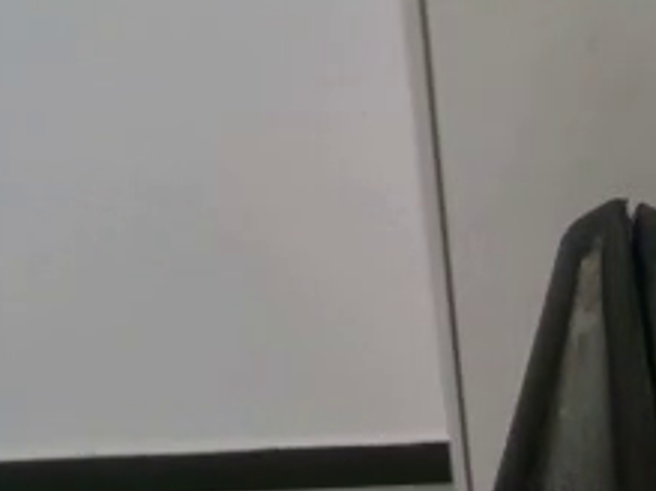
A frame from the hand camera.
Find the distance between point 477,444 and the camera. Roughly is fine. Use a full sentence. By my estimate, point 477,444 is 58 centimetres from the camera.
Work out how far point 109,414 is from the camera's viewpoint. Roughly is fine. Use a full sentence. The estimated depth of point 109,414 from the camera is 97 centimetres.
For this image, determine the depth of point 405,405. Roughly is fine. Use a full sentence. The distance between the camera and point 405,405 comes out to 93 centimetres.
